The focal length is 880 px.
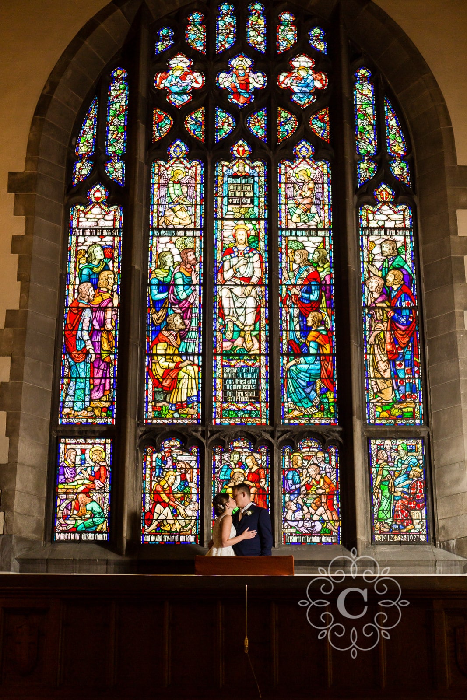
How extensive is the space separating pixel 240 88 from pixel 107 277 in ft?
8.32

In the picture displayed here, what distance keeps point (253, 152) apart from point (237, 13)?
5.65 ft

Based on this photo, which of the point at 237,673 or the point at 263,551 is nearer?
the point at 237,673

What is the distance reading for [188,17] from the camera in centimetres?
955

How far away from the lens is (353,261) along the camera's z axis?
336 inches

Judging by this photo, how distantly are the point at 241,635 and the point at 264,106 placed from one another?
602 cm

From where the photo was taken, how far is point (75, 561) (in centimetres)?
752

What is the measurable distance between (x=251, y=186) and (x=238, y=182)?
0.48 feet

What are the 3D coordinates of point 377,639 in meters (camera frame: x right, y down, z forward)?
(0.80, 1.61, 4.88)

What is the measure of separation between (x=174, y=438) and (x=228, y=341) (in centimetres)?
108

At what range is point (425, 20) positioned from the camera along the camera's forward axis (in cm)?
915

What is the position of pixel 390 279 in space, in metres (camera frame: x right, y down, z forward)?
(1.54, -0.69, 8.62)

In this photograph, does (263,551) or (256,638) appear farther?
(263,551)

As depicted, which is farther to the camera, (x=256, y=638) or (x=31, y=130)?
(x=31, y=130)

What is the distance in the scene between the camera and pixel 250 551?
22.4 ft

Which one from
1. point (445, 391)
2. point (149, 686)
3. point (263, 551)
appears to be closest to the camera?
point (149, 686)

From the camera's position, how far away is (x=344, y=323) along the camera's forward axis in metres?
8.33

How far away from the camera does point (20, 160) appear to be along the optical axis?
8547 mm

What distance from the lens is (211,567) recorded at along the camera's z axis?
537 cm

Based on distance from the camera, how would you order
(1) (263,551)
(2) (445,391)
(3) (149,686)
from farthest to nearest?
(2) (445,391) → (1) (263,551) → (3) (149,686)

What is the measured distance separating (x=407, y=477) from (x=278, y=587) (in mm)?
3325

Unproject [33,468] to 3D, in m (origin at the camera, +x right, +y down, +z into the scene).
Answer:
(-1.77, 1.04, 7.73)

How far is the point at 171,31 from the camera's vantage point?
9.52 meters
